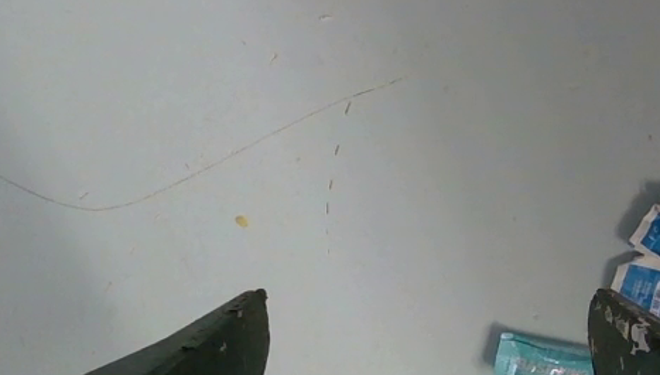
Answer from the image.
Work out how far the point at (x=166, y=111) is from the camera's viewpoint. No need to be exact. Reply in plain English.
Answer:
It's 27 centimeters away.
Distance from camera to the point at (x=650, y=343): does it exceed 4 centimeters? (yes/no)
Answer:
yes
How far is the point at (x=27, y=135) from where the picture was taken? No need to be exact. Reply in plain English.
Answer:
Maybe 26 centimeters.
